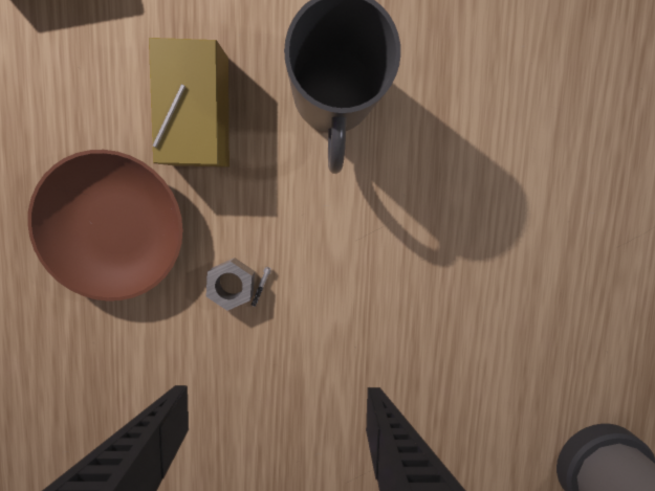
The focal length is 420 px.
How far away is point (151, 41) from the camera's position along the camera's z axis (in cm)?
31.2

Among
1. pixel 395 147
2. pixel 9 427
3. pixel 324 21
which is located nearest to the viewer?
pixel 324 21

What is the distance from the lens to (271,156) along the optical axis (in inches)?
14.67

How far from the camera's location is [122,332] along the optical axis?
15.43 inches

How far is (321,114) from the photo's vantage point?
28.4 cm

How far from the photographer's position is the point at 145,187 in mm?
366

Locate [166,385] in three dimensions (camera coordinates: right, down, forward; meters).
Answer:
(-0.154, 0.134, 0.401)

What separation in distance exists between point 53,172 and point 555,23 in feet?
1.453

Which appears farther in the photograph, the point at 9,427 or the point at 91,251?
the point at 9,427

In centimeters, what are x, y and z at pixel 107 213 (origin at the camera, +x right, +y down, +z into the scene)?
(-19.5, -2.9, 37.1)

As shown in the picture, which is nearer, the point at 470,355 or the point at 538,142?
the point at 538,142

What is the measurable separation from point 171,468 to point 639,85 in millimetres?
564

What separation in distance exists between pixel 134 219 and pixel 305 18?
8.88 inches

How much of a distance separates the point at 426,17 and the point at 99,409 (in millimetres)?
467

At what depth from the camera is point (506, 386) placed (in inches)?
16.28

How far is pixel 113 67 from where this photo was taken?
35.7 centimetres

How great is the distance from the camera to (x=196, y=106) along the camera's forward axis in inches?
12.60
